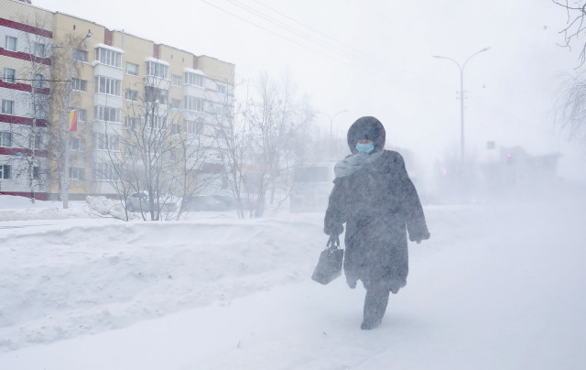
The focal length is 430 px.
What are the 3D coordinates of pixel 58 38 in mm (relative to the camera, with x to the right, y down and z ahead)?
(-16180, -10125, 29750)

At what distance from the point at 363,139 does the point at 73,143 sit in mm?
28072

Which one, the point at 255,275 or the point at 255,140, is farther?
the point at 255,140

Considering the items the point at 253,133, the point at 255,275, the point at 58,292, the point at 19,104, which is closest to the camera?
the point at 58,292

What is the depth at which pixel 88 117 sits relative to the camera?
97.3 ft

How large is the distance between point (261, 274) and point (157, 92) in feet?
14.9

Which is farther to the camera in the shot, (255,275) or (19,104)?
(19,104)

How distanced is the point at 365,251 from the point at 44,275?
118 inches

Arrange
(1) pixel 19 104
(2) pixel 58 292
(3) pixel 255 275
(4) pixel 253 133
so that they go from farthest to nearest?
1. (1) pixel 19 104
2. (4) pixel 253 133
3. (3) pixel 255 275
4. (2) pixel 58 292

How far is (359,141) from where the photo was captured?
4125 mm

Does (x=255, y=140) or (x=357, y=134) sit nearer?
(x=357, y=134)

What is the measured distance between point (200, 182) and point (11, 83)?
21.5 metres

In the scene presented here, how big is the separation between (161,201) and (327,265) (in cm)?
515

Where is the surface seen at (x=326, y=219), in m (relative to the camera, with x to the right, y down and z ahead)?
(0.33, 0.34, 4.23)

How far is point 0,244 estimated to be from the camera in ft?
13.2

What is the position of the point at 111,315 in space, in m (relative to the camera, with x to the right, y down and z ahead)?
(-1.68, 1.21, 4.00)

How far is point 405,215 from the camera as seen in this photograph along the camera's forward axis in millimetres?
4047

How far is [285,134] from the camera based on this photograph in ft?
43.8

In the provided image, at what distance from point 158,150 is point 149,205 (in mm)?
1061

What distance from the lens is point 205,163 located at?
9.68 m

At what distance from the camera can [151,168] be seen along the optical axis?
26.7 ft

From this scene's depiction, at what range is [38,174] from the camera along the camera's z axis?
87.9 ft

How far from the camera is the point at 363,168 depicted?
407cm
